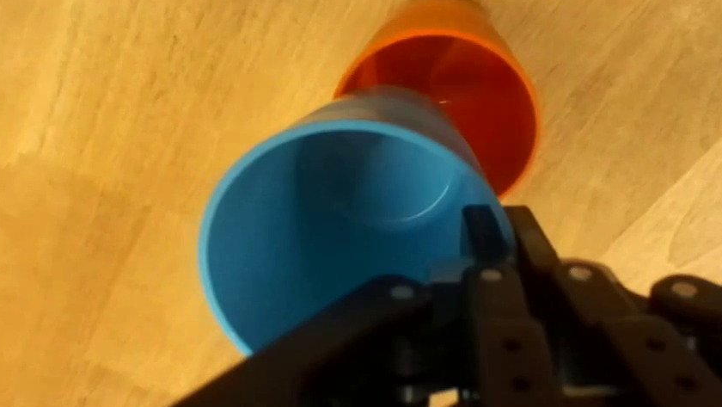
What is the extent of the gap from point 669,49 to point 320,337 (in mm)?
244

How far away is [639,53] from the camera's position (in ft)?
0.924

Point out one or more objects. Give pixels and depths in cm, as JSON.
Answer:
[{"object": "blue cup", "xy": [322, 229], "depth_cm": 22.2}]

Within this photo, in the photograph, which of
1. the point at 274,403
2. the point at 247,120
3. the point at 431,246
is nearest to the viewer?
the point at 274,403

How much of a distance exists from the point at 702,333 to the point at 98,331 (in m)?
0.405

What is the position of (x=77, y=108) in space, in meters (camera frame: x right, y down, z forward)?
(-0.148, -0.050, 0.337)

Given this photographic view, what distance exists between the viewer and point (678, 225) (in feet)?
1.082

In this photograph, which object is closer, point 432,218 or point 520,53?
point 432,218

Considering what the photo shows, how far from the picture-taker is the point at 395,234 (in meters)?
0.232

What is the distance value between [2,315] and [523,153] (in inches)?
14.82

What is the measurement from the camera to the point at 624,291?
0.411 ft

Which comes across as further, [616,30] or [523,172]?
[616,30]

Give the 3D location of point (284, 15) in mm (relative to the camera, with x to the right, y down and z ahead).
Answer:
(-36, -87, 293)

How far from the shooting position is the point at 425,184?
0.229 meters

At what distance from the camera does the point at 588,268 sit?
129mm

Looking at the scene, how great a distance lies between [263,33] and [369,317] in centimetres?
21.8

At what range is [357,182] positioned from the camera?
230mm

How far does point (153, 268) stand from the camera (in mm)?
395
